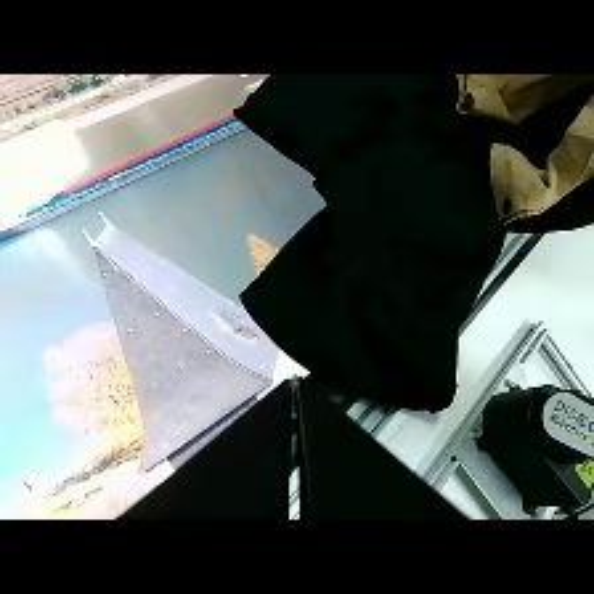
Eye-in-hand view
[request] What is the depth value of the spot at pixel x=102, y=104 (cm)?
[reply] 65.2 centimeters
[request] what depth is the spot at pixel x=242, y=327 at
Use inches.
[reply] 26.1 inches
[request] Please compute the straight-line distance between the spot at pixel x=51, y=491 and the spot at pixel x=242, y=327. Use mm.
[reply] 242 millimeters
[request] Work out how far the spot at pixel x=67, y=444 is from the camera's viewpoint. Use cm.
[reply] 54.2 centimeters
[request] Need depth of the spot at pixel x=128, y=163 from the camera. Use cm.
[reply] 65.5 centimeters
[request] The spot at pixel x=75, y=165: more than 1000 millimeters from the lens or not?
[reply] Nope
